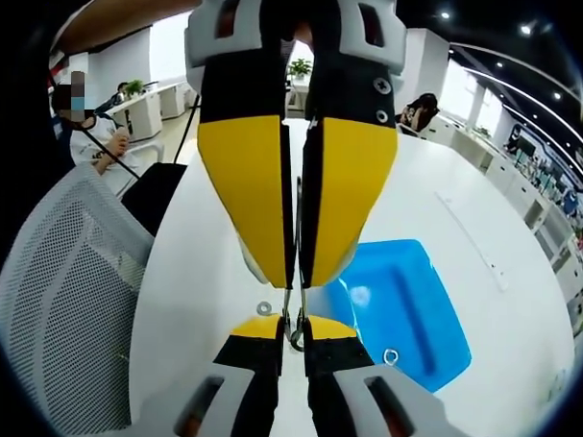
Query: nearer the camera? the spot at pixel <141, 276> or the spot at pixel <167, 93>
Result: spot at pixel <141, 276>
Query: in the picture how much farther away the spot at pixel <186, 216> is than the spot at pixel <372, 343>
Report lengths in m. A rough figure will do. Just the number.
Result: 0.12
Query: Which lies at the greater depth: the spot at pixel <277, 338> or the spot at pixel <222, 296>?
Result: spot at pixel <222, 296>
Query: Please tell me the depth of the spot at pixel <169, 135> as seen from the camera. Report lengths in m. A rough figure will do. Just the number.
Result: 2.46
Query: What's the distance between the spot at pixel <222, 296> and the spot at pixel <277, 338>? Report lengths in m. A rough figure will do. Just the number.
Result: 0.14
